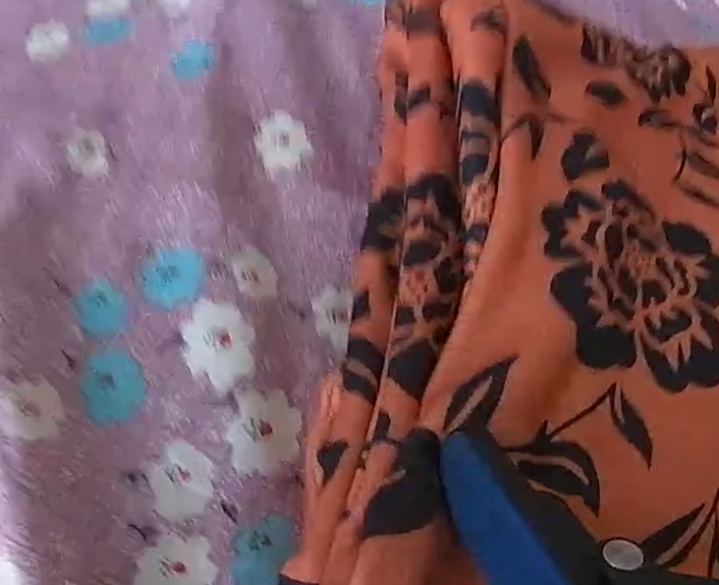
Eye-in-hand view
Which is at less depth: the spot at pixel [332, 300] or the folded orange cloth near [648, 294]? folded orange cloth near [648, 294]
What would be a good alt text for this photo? An orange cloth with a black floral print lies on a fuzzy purple fabric with white and blue flowers.
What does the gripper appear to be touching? The orange floral cloth
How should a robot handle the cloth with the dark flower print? Pinch it gently at an edge or fold and move it slowly so it doesn't bunch up or snag.
